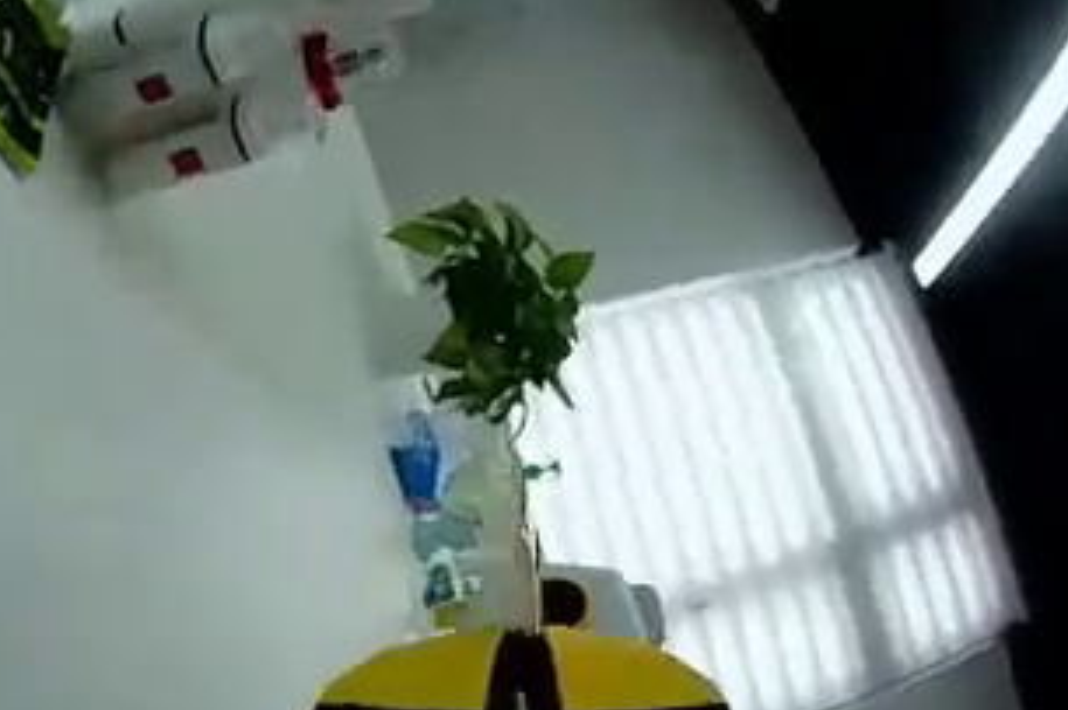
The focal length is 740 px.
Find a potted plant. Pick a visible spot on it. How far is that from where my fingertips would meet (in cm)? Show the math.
Where the fingertips would meet: at (501, 576), depth: about 12.4 cm
Potted plant: at (509, 288), depth: about 116.6 cm
Ahead = object depth - fingertip depth = 116.6 - 12.4 = 104.2 cm
Right of the fingertips: about -0.7 cm
Down from the fingertips: about -5.5 cm
Straight-line distance = sqrt(ahead^2 + right^2 + down^2) = sqrt(104.2^2 + (-0.7)^2 + (-5.5)^2) = 104.3 cm
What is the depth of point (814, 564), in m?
2.336
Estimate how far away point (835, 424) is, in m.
2.551
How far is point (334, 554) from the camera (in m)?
0.614
